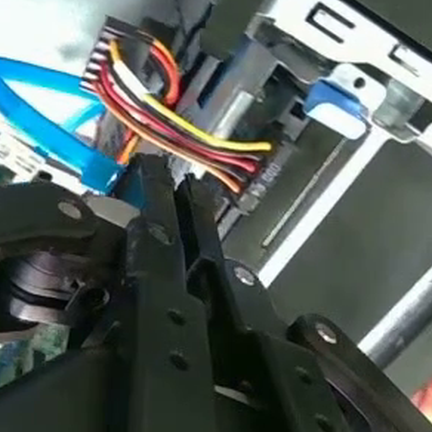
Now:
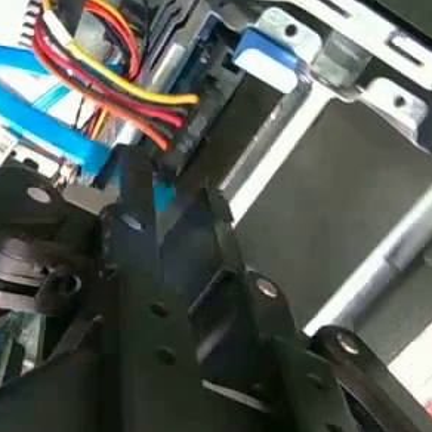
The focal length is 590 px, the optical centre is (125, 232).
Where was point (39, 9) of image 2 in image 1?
[105, 57]
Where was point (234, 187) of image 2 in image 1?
[293, 221]
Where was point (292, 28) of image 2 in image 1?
[360, 81]
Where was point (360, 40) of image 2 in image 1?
[427, 95]
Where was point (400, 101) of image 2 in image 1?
out of view
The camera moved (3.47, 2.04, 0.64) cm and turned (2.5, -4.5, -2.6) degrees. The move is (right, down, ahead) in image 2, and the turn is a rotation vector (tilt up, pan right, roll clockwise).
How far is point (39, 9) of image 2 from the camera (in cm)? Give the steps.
Match in image 1: (105, 57)
Lens distortion: small
Corrected for the turn = (105, 57) rotated by (-2.5, 4.5, 2.6) degrees = (159, 85)
Disparity in x = 159 - 39 = 120 px
Pixels from centre = 159 - 125 = 34 px
Depth = (focal length × move right - pixels from centre × move ahead) / disparity = (590 × 3.47 - 34 × 0.64) / 120 = (2047.3 - 21.76) / 120 = 2025.54 / 120 = 16.9 cm
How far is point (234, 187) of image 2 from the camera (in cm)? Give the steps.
Match in image 1: (293, 221)
Lens distortion: small
Corrected for the turn = (293, 221) rotated by (-2.5, 4.5, 2.6) degrees = (344, 256)
Disparity in x = 344 - 234 = 110 px
Pixels from centre = 344 - 125 = 219 px
Depth = (focal length × move right - pixels from centre × move ahead) / disparity = (590 × 3.47 - 219 × 0.64) / 110 = (2047.3 - 140.16) / 110 = 1907.14 / 110 = 17.3 cm
